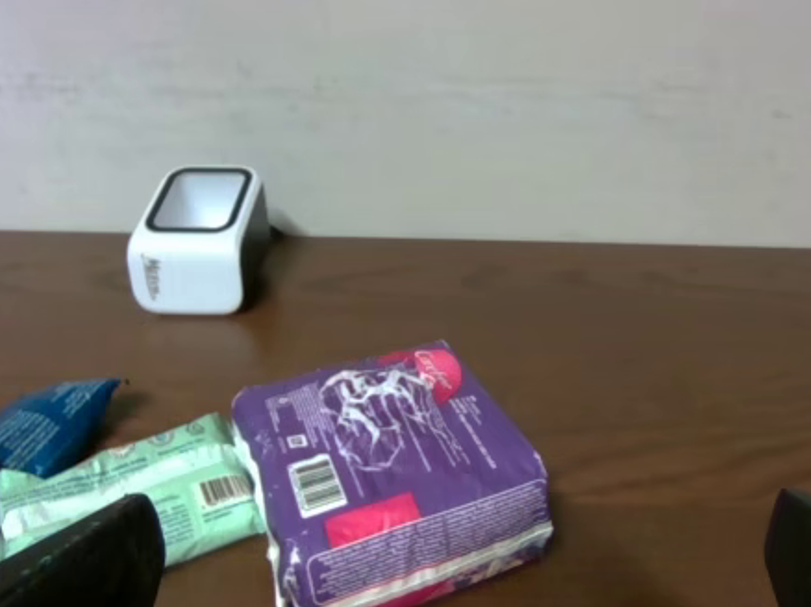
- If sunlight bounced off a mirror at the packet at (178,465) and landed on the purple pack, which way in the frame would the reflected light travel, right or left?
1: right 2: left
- 1: right
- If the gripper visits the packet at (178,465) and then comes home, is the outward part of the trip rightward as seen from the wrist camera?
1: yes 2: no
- 2: no
